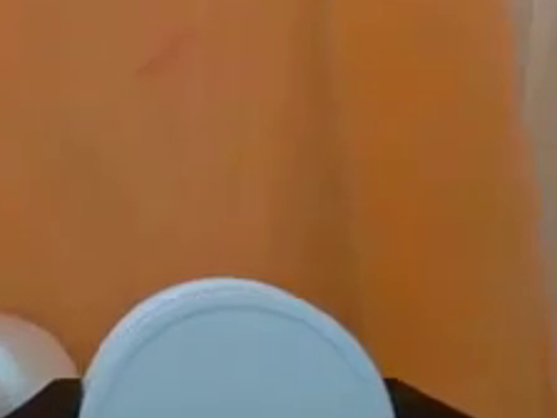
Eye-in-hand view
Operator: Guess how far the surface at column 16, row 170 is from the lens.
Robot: ~161 millimeters.
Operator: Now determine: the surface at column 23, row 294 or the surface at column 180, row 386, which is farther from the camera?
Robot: The surface at column 23, row 294.
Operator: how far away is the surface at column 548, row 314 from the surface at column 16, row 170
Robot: ~110 millimeters.
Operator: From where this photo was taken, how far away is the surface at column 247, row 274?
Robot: ~163 millimeters.
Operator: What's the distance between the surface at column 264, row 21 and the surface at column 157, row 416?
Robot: ~104 millimeters.
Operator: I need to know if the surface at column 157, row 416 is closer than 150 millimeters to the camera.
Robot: Yes.
